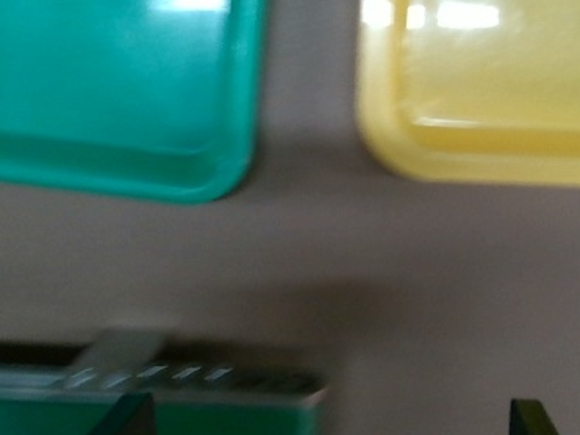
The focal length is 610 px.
How far away from the viewer does the yellow tray at (547,3) sit?
a: 28.5cm b: 48.7cm c: 83.2cm d: 142.1cm
a

Let me know the depth of pixel (380,55).
a: 18.5cm b: 28.2cm c: 43.0cm d: 12.1cm
b

From pixel (266,313), how far is the yellow tray at (547,3)?
a: 21.8cm b: 36.0cm c: 59.4cm
a

Please estimate how far pixel (566,107) lies from pixel (402,154).
a: 9.3cm b: 15.3cm
a

